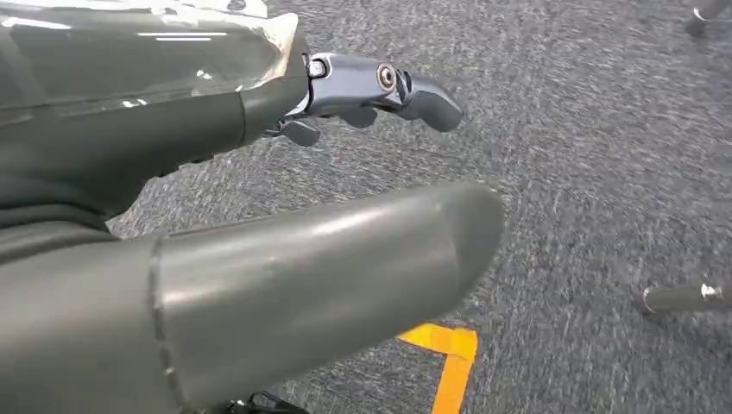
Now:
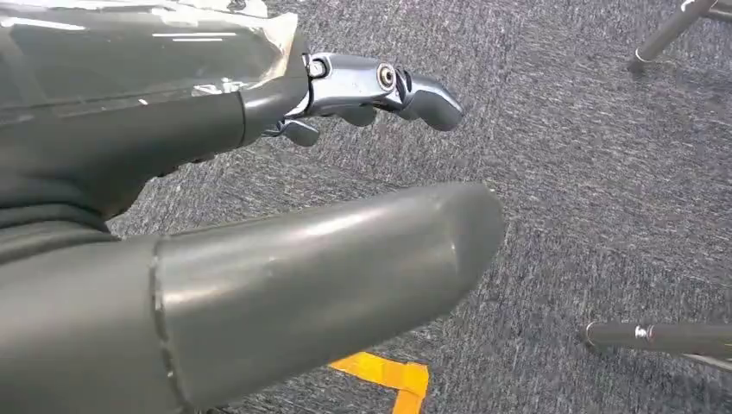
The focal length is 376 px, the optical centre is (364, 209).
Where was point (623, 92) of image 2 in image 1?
[680, 55]
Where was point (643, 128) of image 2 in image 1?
[703, 91]
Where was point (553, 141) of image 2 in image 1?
[603, 107]
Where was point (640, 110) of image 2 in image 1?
[699, 73]
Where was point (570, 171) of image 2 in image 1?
[622, 137]
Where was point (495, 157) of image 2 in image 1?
[542, 125]
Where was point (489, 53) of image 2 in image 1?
[534, 22]
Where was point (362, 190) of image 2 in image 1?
[407, 160]
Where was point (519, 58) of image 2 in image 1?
[565, 25]
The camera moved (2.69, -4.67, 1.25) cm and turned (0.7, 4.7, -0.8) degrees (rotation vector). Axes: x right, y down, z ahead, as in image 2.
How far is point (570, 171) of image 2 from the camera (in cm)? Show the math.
In image 1: (622, 137)
Lens distortion: small
Without the rotation = (622, 137) rotated by (-0.7, -4.7, 0.8) degrees = (579, 148)
Shift in y = 148 - 171 = -23 px
Pixels from centre = 148 - 209 = -61 px
Depth = (focal length * move down - pixels from centre * move ahead) / shift = (376 * (-4.67) - (-61) * 1.25) / (-23) = (-1755.92 - (-76.25)) / (-23) = -1679.67 / (-23) = 73.0 cm
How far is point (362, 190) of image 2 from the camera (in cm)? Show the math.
In image 1: (407, 160)
Lens distortion: small
Without the rotation = (407, 160) rotated by (-0.7, -4.7, 0.8) degrees = (377, 165)
Shift in y = 165 - 190 = -25 px
Pixels from centre = 165 - 209 = -44 px
Depth = (focal length * move down - pixels from centre * move ahead) / shift = (376 * (-4.67) - (-44) * 1.25) / (-25) = (-1755.92 - (-55)) / (-25) = -1700.92 / (-25) = 68.0 cm
